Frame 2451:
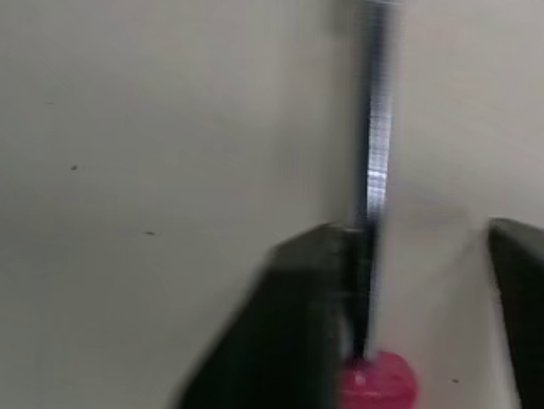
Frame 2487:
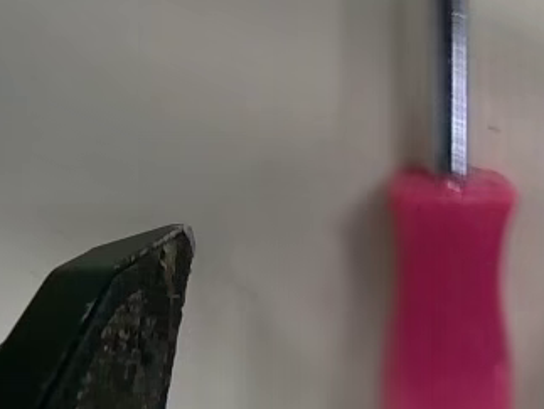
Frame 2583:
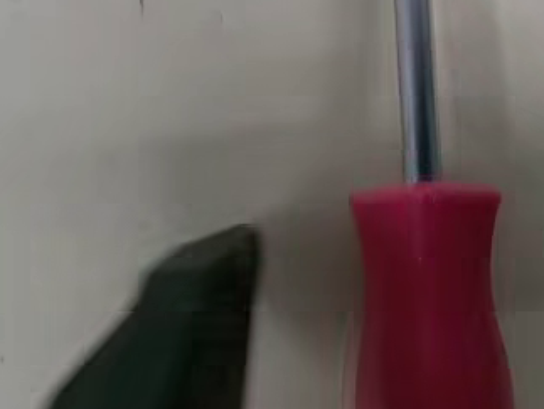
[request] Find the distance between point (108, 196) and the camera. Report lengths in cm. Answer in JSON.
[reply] {"estimate_cm": 10.3}
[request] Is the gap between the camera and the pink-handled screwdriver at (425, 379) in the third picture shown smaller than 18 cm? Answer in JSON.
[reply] {"estimate": true}
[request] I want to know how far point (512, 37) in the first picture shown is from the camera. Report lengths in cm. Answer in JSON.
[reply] {"estimate_cm": 9.4}
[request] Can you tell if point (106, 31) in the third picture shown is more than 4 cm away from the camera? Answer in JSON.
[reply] {"estimate": true}
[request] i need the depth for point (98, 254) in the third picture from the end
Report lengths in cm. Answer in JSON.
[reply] {"estimate_cm": 10.4}
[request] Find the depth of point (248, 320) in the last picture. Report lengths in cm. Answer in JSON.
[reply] {"estimate_cm": 9.9}
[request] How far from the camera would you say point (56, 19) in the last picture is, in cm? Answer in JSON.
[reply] {"estimate_cm": 10.5}
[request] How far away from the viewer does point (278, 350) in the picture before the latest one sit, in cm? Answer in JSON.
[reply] {"estimate_cm": 11.1}
